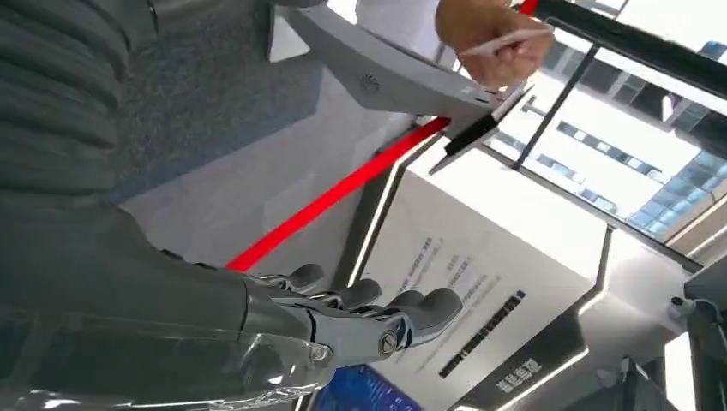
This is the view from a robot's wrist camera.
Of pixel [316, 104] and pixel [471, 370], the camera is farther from pixel [471, 370].
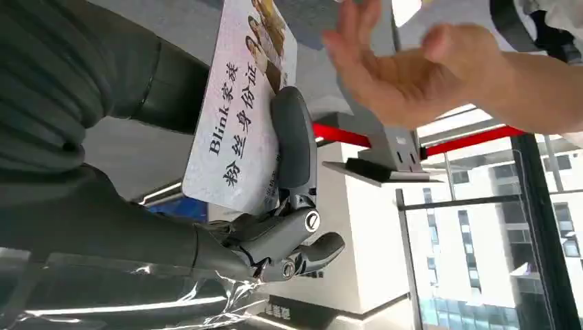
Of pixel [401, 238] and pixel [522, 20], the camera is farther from pixel [401, 238].
